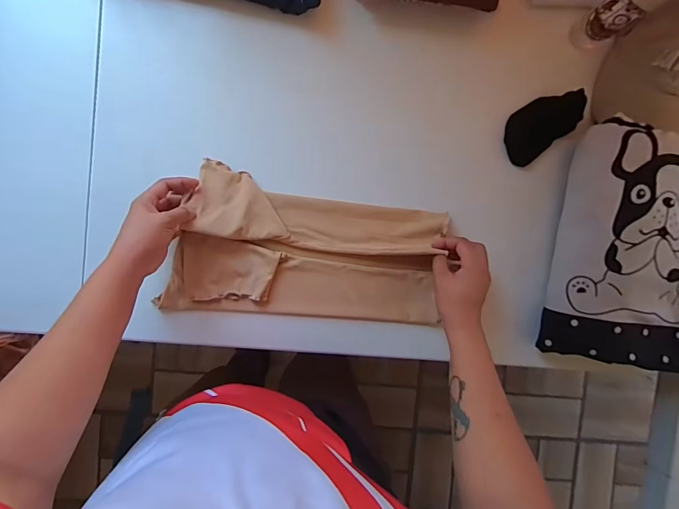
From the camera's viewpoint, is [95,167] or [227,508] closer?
[227,508]

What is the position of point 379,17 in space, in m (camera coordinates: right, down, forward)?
(0.056, -0.347, 0.575)

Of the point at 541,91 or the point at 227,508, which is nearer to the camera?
the point at 227,508

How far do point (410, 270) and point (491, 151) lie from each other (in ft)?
0.723

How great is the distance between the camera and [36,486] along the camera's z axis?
0.960 ft

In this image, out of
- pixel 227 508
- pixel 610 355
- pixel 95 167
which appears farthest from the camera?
pixel 610 355

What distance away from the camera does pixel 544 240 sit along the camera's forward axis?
0.606 m

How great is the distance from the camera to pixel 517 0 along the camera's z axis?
0.572 meters

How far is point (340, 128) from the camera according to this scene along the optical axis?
2.149 ft

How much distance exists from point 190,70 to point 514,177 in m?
0.509

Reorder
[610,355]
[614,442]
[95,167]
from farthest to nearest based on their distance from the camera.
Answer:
1. [614,442]
2. [610,355]
3. [95,167]

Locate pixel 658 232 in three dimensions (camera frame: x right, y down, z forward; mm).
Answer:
(407, -29, 540)

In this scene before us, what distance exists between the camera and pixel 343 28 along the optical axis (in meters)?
0.583

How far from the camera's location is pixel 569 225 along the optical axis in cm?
58.0

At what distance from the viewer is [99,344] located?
0.362m

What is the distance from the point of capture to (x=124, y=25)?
51.1 centimetres

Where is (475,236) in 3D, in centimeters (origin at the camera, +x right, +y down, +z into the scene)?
(20.8, -2.8, 62.4)

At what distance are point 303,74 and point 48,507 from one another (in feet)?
2.023

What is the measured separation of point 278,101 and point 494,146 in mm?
343

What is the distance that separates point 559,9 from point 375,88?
275mm

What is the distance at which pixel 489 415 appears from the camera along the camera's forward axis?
428 millimetres

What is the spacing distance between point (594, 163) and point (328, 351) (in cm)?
48.1

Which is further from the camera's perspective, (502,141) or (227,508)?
(502,141)
